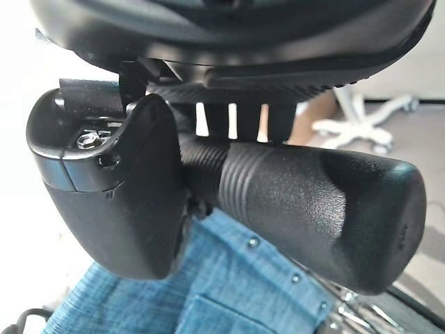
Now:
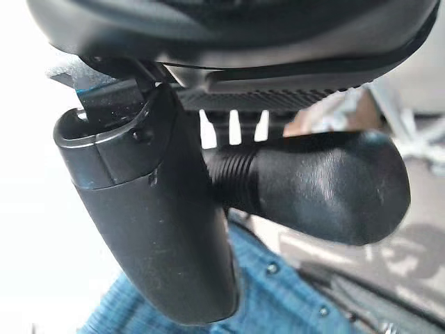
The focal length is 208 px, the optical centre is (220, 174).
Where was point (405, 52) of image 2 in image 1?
on the gripper
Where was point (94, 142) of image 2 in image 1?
moved
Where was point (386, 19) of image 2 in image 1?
on the gripper
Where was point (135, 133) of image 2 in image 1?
moved
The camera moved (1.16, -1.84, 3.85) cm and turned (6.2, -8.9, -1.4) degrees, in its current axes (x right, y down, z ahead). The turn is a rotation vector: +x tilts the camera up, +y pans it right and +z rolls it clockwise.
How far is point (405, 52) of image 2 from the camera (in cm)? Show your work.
In image 1: it moves with the camera, so can't triangulate
Estimated depth ≈ 5.4 cm
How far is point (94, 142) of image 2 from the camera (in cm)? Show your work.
In image 1: it moved, so can't triangulate
Estimated depth ≈ 5.4 cm
